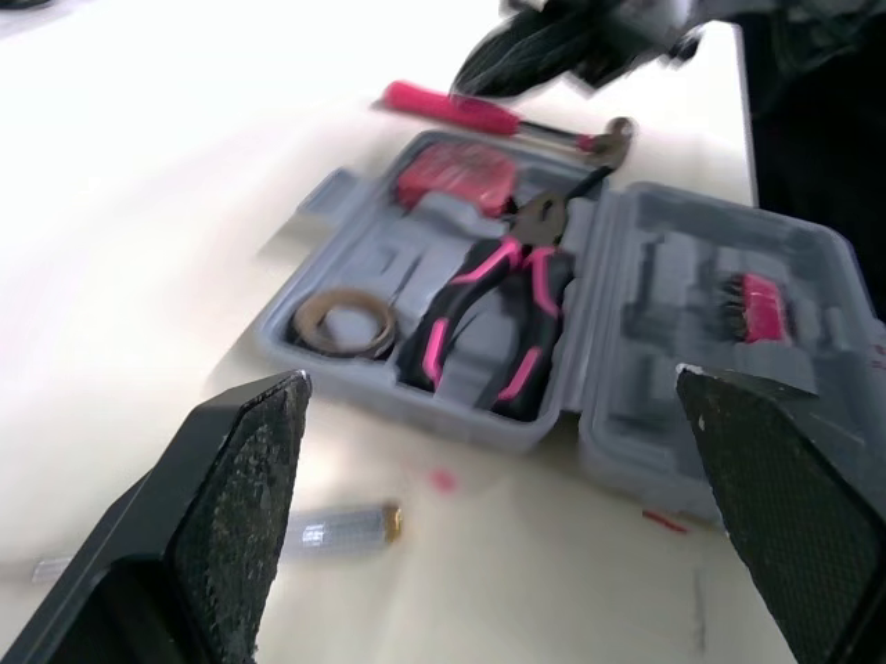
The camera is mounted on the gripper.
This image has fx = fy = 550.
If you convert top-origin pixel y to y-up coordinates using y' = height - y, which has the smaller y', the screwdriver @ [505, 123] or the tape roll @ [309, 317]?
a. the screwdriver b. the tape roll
b.
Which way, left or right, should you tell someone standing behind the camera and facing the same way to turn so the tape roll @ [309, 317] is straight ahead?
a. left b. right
a.
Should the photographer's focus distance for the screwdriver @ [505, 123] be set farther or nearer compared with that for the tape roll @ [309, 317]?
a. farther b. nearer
a.
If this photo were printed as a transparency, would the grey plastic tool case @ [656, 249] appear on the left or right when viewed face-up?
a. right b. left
a.
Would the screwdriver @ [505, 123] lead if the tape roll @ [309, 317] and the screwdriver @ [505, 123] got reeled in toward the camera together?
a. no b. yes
a.
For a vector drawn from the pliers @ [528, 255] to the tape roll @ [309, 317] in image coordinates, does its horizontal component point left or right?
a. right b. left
b.
